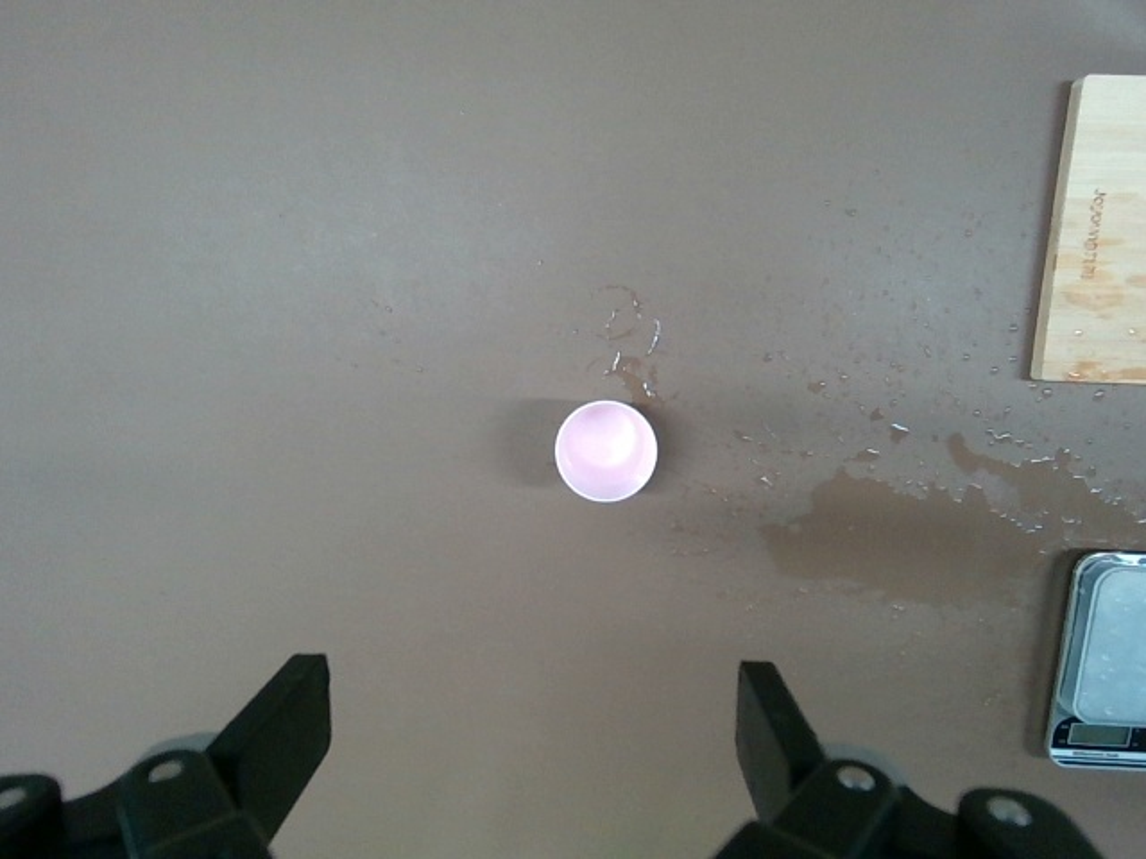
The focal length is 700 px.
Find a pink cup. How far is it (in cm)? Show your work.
Location: (606, 442)
Endpoints: (555, 451), (656, 451)
Apparent size = 656 - 555 = 101 px
True size ≈ 8.0 cm
Distance from the camera = focal length * true size / apparent size = 700 * 8.0 / 101 = 55.4 cm
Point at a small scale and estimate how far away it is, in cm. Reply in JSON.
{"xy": [1096, 732], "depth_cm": 61.7}
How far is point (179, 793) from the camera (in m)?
0.099
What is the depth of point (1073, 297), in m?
0.567
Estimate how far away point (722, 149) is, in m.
0.564
